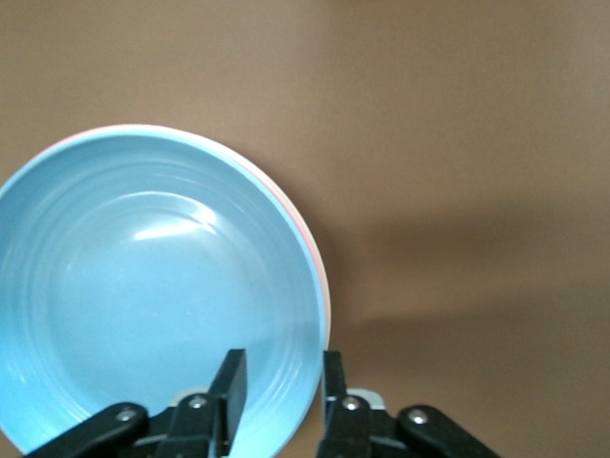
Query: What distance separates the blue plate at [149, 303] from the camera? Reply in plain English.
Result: Approximately 234 mm.
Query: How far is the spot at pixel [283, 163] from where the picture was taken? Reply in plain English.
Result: 223 mm or so.
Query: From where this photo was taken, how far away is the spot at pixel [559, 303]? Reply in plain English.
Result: Roughly 211 mm.
